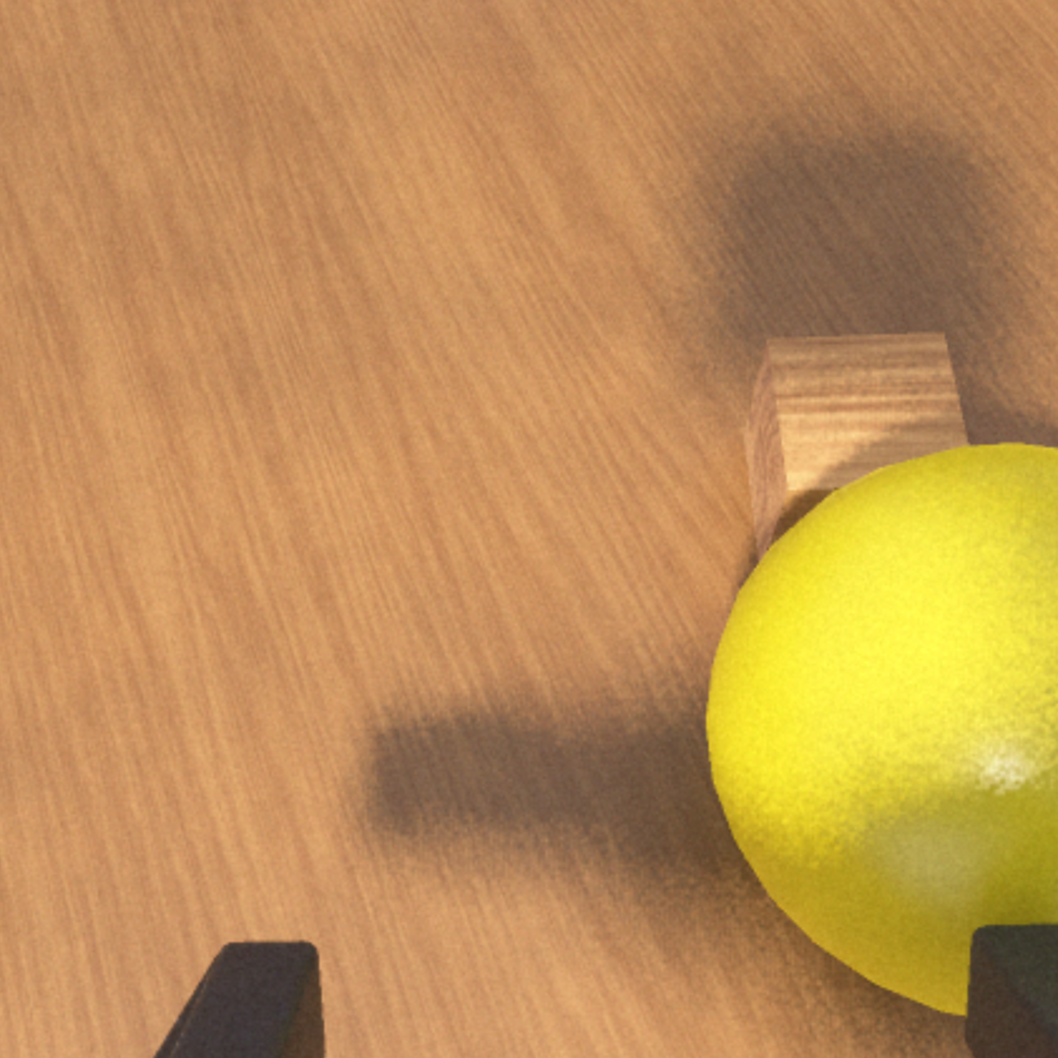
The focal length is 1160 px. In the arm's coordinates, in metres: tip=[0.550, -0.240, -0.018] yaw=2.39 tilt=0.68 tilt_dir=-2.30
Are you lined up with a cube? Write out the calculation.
Cube: pixel (843, 418)
Going straight down, the gripper lands at: (619, 1038)
Offset right in the picture: about 0.037 m
Offset up in the picture: about 0.086 m
Picture right, in the arm's axes = (cos(yaw), sin(yaw)) = (cos(2.39), sin(2.39)) = (-0.731, 0.683)
Picture up, in the arm's axes = (-sin(yaw), cos(yaw)) = (-0.683, -0.731)
Move = offset right * picture right + offset up * picture up = 0.037 * (-0.731, 0.683) + 0.086 * (-0.683, -0.731) = (-0.086, -0.038) m
New position = tip + move = (0.550, -0.240) + (-0.086, -0.038) = (0.464, -0.278) m
Length of the move = sqrt((-0.086)^2 + (-0.038)^2) = 0.094 m
Lined up (within 0.02 m)? 0.094 >= 0.02, so no
